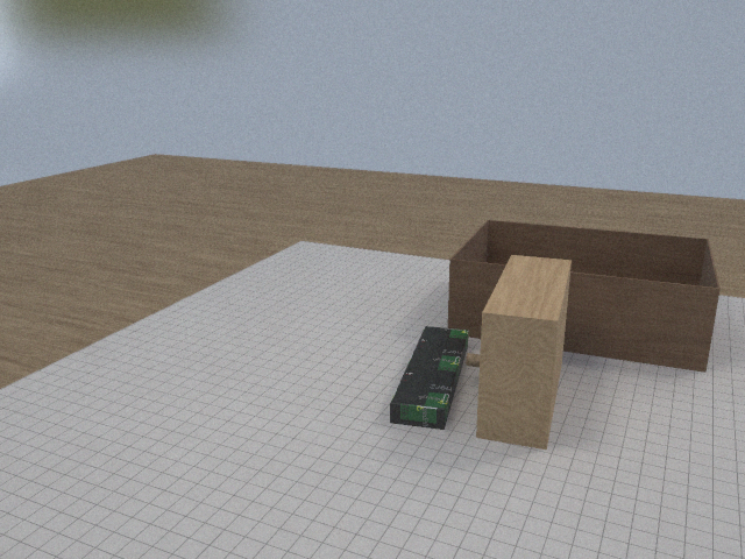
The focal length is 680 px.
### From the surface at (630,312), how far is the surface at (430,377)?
0.191 m.

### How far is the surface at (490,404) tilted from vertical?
0°.

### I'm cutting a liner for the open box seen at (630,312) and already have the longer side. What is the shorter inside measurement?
0.155 m.

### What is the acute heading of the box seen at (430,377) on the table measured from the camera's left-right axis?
76°.

